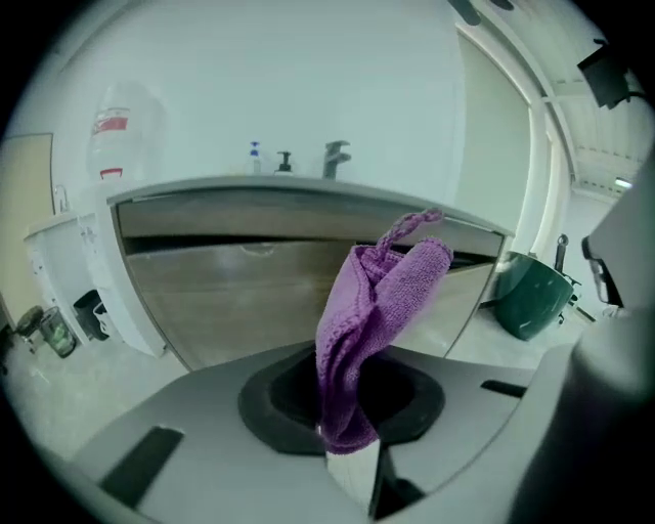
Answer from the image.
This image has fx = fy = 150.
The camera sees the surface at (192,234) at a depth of 15.7 cm.
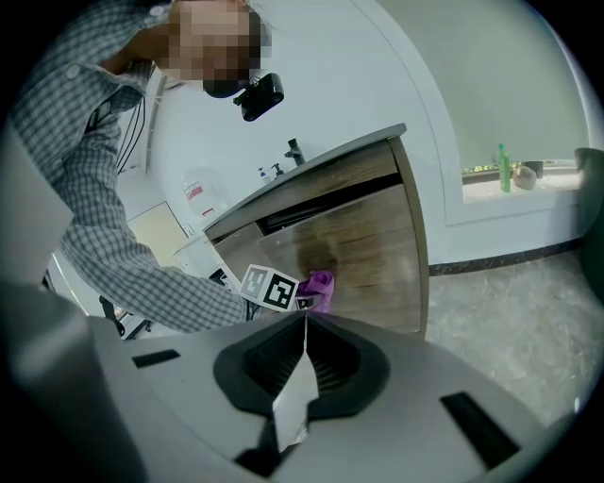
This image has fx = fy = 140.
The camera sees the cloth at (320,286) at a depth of 34.3 cm.
